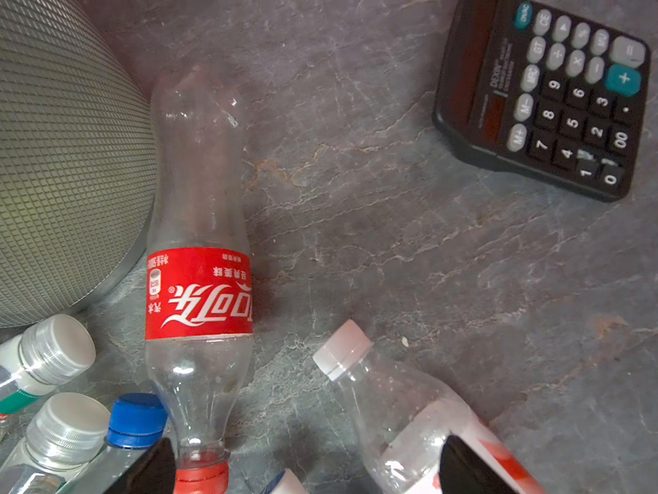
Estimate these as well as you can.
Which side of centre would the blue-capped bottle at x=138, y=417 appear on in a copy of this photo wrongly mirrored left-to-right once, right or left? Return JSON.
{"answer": "right"}
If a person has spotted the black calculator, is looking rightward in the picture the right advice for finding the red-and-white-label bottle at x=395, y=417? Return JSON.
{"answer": "no"}
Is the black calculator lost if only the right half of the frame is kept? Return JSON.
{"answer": "no"}
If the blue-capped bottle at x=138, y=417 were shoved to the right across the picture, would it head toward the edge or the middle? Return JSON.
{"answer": "the middle"}
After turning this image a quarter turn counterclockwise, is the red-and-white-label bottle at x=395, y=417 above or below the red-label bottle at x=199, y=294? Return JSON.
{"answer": "above"}
